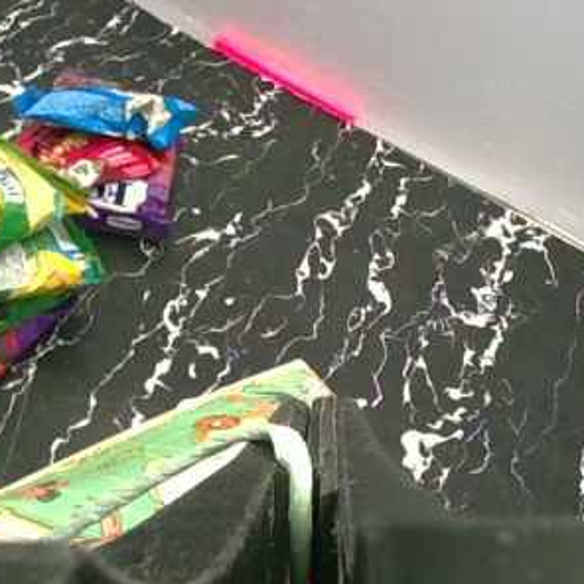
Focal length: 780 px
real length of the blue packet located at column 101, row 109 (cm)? 11.3cm
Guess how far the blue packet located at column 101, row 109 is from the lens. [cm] 54.4cm
